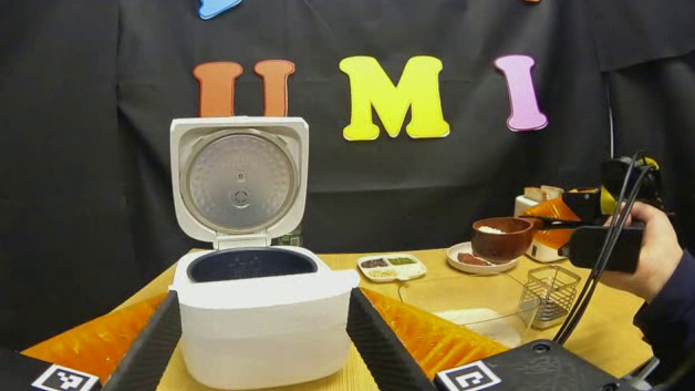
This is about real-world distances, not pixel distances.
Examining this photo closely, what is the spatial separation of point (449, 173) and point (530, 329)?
0.663 meters

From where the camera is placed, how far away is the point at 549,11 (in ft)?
3.181

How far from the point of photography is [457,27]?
101.2 centimetres

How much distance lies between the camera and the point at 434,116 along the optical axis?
1049 mm

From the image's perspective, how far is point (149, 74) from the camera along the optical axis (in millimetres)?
892

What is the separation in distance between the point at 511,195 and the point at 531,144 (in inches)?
7.88

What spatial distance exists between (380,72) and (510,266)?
720 mm

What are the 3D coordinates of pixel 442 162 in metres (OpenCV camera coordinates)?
(0.296, -0.107, 1.065)

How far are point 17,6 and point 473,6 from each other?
138.8 cm

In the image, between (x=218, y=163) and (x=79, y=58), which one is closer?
(x=218, y=163)

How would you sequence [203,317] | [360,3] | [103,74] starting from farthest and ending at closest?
[360,3] > [103,74] > [203,317]

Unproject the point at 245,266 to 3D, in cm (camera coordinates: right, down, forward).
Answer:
(-17.0, 14.4, 58.4)

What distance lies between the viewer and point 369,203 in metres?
1.058

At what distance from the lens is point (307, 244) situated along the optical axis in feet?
3.435

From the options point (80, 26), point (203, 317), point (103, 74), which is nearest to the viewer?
point (203, 317)

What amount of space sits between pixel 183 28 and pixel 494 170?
3.669ft

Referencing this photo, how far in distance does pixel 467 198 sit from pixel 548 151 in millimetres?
339

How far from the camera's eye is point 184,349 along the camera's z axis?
13.48 inches

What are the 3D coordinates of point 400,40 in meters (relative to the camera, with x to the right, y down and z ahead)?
(0.184, -0.533, 0.996)

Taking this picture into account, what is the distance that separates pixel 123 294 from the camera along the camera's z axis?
904 millimetres

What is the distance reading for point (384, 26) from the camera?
983mm

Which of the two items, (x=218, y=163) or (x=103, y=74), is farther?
(x=103, y=74)

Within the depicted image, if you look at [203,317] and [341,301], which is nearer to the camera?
[203,317]
